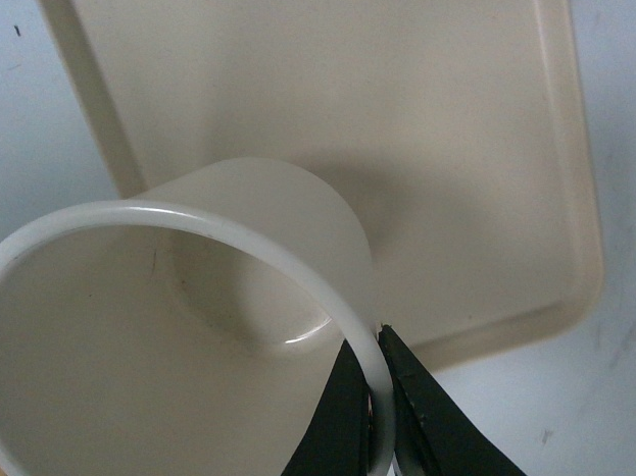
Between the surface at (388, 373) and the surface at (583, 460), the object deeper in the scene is the surface at (583, 460).
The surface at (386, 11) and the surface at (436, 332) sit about 16.7 centimeters from each other.
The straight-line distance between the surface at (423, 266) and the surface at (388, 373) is 14.2 centimeters.
